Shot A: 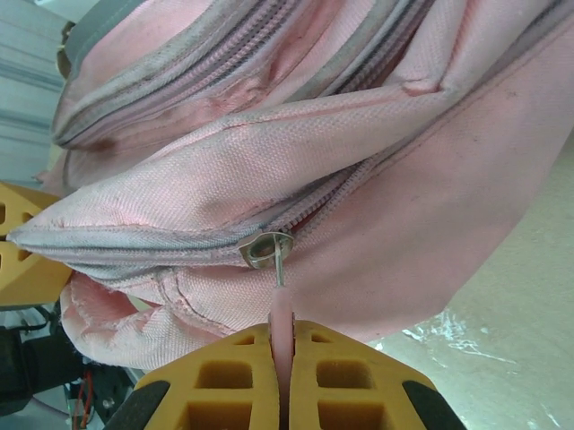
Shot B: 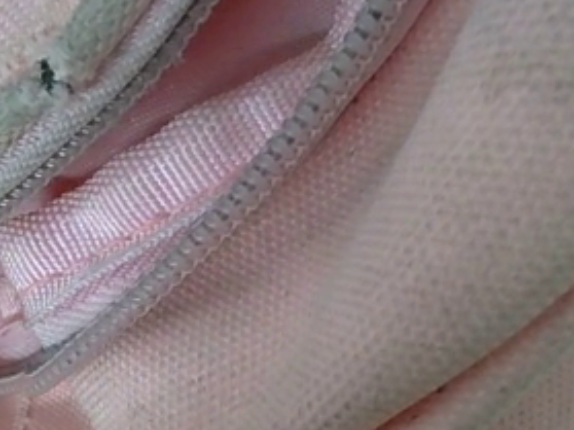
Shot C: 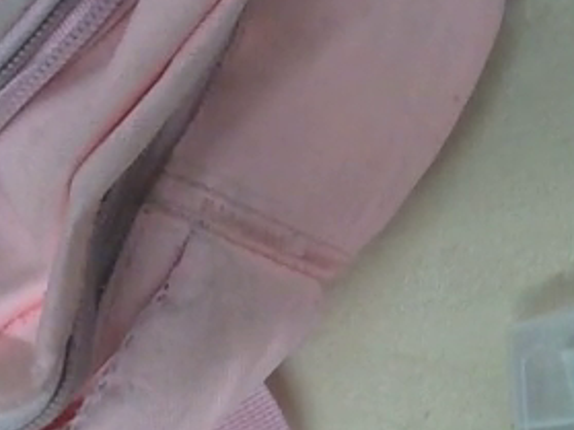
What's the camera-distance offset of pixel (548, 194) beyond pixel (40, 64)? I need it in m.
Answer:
Approx. 0.044 metres.
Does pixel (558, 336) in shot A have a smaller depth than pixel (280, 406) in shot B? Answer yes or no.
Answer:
No.
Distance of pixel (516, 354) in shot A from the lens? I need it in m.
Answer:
Approx. 0.187 metres.
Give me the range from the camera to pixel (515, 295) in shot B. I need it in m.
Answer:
Approx. 0.071 metres.
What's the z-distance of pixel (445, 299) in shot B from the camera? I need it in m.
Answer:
Approx. 0.072 metres.
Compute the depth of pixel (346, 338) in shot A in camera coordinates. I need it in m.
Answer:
Approx. 0.082 metres.
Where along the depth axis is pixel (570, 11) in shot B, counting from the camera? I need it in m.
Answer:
Approx. 0.068 metres.
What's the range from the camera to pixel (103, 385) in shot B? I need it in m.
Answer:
Approx. 0.093 metres.
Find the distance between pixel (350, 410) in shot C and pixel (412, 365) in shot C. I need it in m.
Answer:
Approx. 0.019 metres.
